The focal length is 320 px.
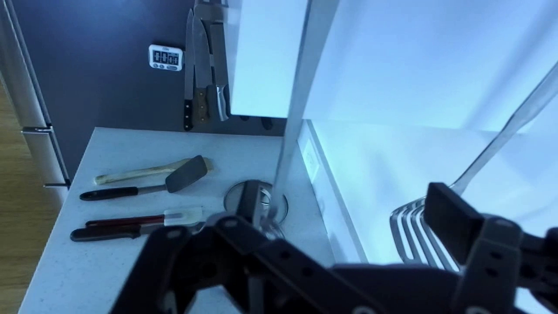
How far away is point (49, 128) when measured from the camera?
1.014 metres

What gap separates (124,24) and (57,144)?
509mm

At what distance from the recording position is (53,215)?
180.3 centimetres

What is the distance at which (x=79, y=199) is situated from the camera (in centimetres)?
77.2

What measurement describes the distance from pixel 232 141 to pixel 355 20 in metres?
0.837

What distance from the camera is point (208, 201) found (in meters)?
0.838

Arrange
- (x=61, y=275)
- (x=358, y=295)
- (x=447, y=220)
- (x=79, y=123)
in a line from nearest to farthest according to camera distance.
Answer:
1. (x=358, y=295)
2. (x=447, y=220)
3. (x=61, y=275)
4. (x=79, y=123)

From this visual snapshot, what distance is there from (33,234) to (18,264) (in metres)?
0.183

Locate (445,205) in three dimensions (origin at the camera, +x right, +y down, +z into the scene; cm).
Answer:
(7.3, 2.1, 14.2)

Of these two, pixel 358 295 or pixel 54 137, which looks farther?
pixel 54 137

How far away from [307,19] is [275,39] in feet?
0.089

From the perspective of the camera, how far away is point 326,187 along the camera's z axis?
2.808 feet

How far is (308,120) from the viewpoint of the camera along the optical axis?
3.423ft

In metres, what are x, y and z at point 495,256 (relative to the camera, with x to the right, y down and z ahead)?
(0.061, 0.028, 0.091)

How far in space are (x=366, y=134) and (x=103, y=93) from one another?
75.8cm

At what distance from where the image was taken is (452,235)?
137 millimetres

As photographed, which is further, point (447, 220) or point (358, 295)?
point (447, 220)

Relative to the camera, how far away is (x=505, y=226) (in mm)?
114

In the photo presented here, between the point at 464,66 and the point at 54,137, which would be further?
the point at 54,137

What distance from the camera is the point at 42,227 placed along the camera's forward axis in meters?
1.739

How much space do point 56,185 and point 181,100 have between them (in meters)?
0.638

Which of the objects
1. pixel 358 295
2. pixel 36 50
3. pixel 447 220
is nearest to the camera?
pixel 358 295

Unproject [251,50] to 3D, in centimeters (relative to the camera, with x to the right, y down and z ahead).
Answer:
(-2.3, -8.0, 23.7)
